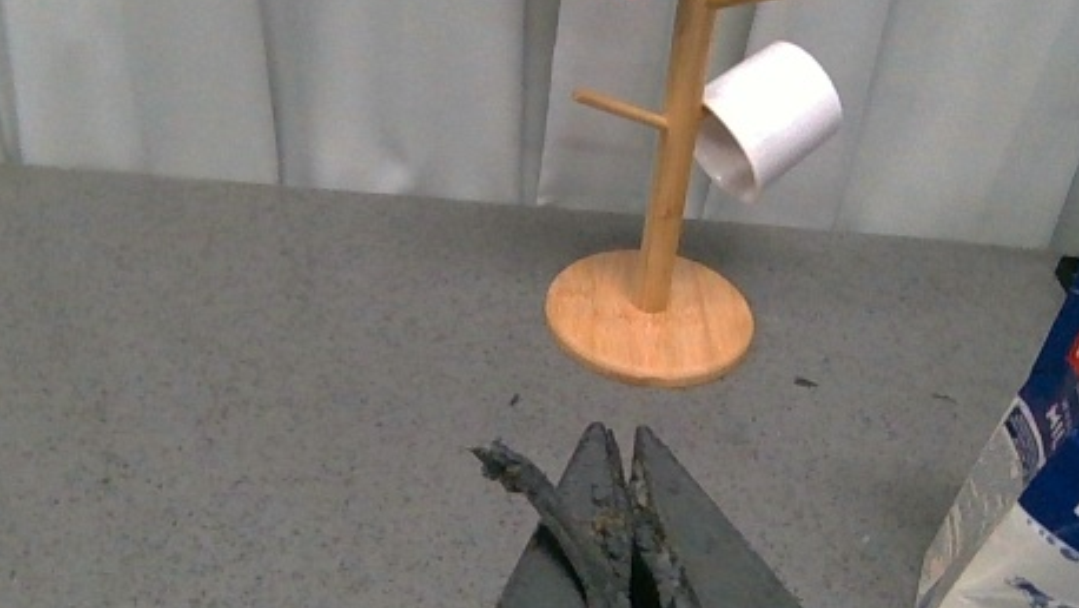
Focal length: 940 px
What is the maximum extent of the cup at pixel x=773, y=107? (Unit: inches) 3.5 inches
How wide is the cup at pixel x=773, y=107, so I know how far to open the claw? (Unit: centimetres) 6.3 centimetres
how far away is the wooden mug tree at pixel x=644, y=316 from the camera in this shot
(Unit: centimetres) 58.5 centimetres
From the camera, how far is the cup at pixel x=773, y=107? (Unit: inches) 20.1 inches
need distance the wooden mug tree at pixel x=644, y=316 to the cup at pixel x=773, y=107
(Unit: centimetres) 15.1 centimetres
